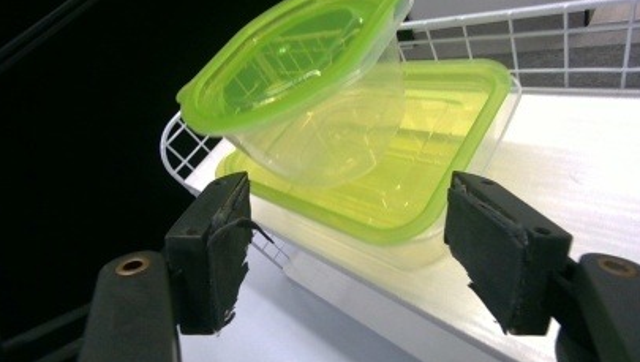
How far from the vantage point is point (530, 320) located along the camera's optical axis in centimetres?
7.2

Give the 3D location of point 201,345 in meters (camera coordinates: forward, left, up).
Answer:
(0.465, 0.161, -0.223)

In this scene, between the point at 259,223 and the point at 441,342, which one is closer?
the point at 259,223

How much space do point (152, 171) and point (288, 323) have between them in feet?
3.08

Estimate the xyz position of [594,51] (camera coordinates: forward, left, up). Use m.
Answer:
(1.272, -1.029, 0.486)

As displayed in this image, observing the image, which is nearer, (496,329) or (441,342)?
(496,329)

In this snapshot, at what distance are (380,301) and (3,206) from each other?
42.55 inches

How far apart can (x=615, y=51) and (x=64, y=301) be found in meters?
2.06

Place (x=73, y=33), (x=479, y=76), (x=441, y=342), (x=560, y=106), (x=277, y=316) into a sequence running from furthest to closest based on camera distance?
(x=73, y=33), (x=277, y=316), (x=441, y=342), (x=560, y=106), (x=479, y=76)

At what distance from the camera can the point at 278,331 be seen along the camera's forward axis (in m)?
0.42

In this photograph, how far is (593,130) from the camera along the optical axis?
0.566 feet

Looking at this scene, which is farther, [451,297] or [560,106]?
[560,106]

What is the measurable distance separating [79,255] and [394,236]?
1247mm

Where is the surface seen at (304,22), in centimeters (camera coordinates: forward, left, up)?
(18.8, 0.9, 8.7)

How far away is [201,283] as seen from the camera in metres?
0.07

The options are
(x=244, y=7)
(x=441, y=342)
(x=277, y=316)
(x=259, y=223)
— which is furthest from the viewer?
(x=244, y=7)

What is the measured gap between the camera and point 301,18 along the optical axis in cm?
18.8

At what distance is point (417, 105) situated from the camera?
0.640ft

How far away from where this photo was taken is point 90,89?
0.99m

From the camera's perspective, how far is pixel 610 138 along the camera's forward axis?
6.55 inches

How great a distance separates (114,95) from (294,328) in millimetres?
966

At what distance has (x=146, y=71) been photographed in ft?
3.53

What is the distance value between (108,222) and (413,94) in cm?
118.7
